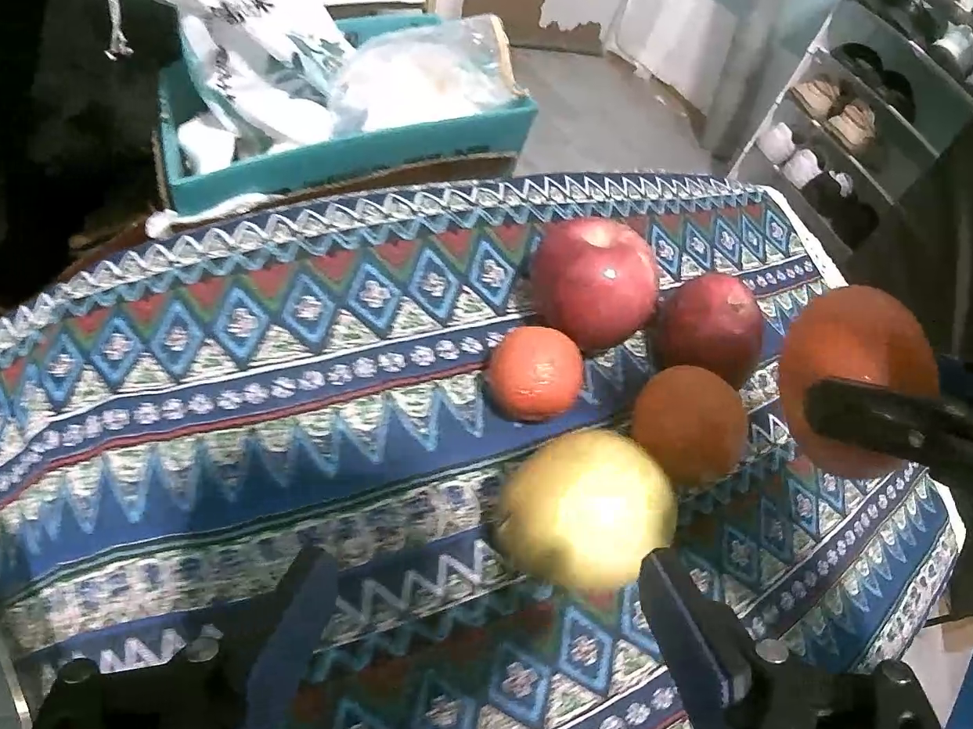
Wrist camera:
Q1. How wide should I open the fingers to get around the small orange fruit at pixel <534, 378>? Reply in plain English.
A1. In reality, the small orange fruit at pixel <534, 378> is 4.6cm wide.

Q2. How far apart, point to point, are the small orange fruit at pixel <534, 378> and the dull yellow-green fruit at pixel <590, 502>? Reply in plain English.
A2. Between the small orange fruit at pixel <534, 378> and the dull yellow-green fruit at pixel <590, 502>, the distance is 6.9cm.

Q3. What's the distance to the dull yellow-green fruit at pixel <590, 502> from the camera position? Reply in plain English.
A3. Relative to the camera, the dull yellow-green fruit at pixel <590, 502> sits at a depth of 17.3cm.

